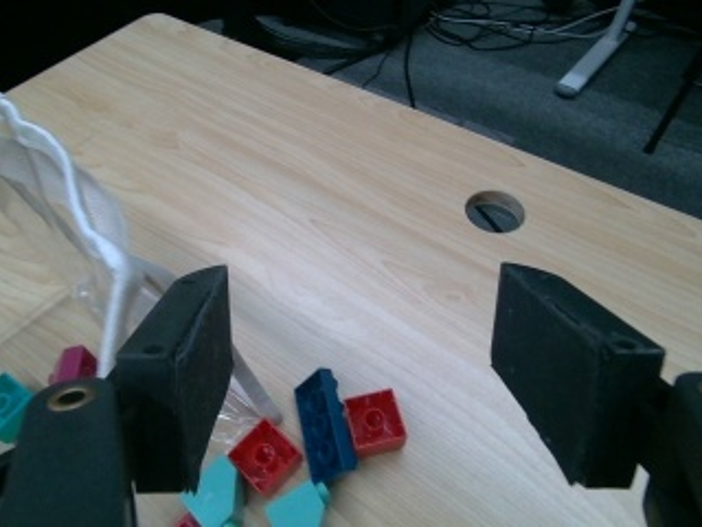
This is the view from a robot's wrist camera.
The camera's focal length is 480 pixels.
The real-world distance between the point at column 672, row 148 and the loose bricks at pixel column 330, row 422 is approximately 1.515 m.
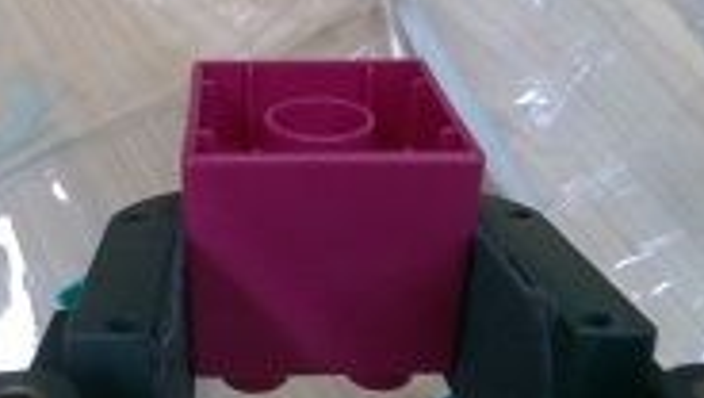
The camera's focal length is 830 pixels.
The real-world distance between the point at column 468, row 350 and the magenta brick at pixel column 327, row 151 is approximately 0.028 m.
